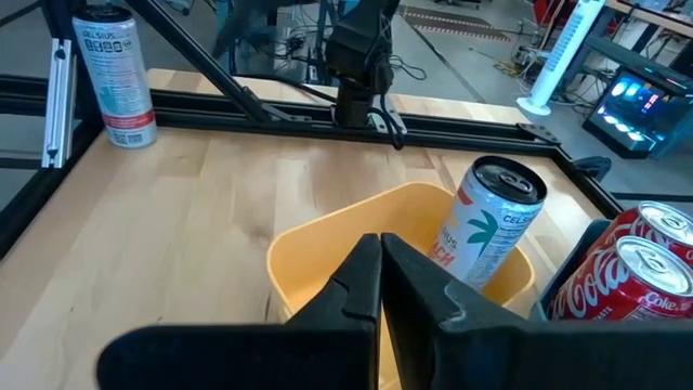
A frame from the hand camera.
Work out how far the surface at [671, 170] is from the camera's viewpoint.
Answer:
approximately 2596 millimetres
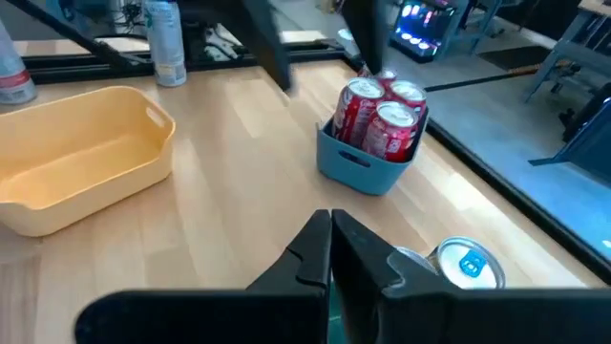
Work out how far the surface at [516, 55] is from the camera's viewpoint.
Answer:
approximately 3691 millimetres
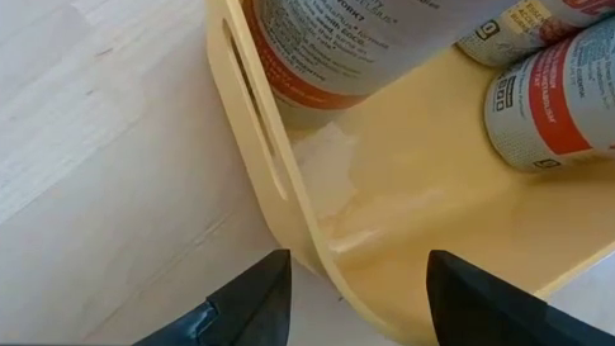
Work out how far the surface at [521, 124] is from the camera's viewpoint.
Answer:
approximately 187 millimetres
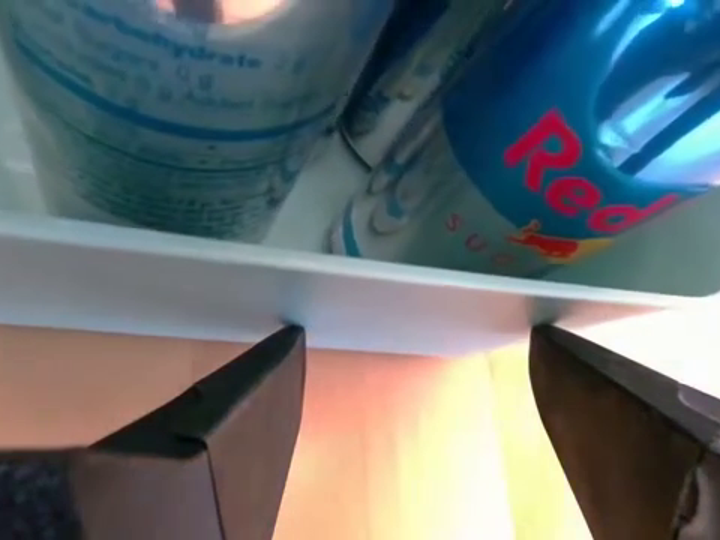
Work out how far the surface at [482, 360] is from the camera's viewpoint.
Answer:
approximately 166 millimetres
